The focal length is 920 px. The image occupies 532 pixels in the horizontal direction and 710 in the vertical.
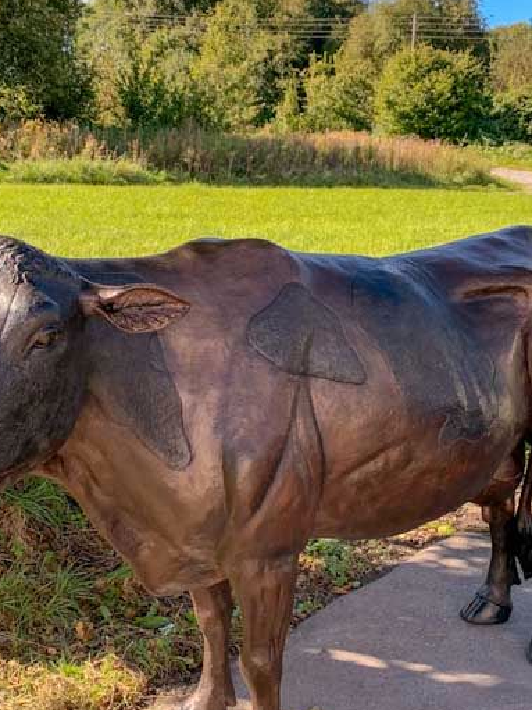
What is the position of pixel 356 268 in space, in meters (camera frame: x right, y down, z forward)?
(0.29, -0.28, 3.03)

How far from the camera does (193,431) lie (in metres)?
2.50

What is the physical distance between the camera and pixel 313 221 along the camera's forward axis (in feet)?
57.7

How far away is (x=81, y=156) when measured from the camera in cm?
2683

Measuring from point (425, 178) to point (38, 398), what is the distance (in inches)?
1254

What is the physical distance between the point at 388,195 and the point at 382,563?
22049 millimetres

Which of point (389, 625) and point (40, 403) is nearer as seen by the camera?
point (40, 403)

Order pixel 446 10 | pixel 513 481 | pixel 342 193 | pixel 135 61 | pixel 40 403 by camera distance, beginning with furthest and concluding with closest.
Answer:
pixel 446 10
pixel 135 61
pixel 342 193
pixel 513 481
pixel 40 403

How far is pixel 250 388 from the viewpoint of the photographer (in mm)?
2552

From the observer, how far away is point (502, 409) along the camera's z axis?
3.21 metres

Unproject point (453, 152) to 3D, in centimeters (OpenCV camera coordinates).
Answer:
(680, -736, 3431)

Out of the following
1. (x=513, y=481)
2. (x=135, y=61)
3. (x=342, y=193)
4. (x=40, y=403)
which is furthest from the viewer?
(x=135, y=61)

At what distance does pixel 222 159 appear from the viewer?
93.8 feet

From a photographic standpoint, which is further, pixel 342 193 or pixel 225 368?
pixel 342 193

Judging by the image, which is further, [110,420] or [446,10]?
[446,10]

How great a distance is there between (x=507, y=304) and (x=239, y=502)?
134cm

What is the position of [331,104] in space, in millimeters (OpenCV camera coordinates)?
(3546, -13679, 51454)

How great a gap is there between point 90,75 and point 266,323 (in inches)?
1269

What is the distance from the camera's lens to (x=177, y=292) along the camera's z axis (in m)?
2.60

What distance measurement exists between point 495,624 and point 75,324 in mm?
2771

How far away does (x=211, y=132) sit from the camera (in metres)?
32.3

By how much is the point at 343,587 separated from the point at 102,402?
2557mm

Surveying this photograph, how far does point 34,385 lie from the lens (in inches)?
84.9
